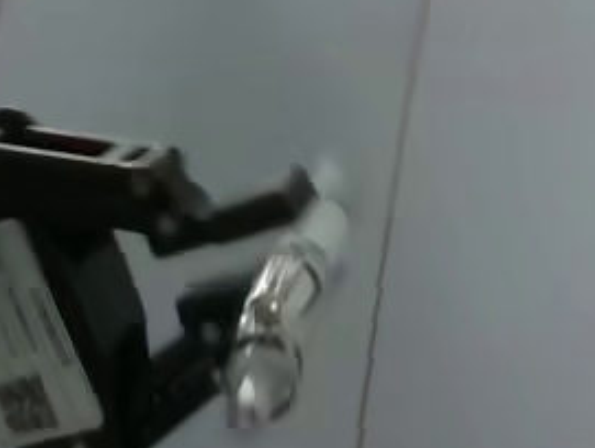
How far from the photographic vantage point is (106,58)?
957mm

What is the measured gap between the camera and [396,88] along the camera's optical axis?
0.79 metres

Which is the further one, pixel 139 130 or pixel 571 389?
pixel 139 130

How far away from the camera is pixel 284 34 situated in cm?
86.1

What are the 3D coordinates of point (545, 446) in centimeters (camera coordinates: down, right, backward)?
(10.4, 11.5, -64.6)

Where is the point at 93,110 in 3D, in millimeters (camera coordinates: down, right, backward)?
(-81, -146, -942)

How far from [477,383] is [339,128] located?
19.3cm

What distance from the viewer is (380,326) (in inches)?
28.59

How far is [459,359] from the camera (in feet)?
2.27

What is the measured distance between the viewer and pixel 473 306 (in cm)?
70.1

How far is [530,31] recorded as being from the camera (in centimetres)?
75.7

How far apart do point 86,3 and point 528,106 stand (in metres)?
0.40

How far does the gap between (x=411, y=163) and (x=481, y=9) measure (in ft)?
0.33

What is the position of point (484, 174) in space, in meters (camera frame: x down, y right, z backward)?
(-0.027, 0.100, -0.732)

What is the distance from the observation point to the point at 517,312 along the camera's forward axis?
0.69 m

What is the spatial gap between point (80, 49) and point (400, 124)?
12.25 inches

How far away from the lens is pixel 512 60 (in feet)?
2.48

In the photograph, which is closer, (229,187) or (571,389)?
(571,389)

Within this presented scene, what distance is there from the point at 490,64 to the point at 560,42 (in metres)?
0.04

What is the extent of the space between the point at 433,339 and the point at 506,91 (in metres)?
0.15

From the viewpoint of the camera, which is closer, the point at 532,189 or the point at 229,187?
the point at 532,189
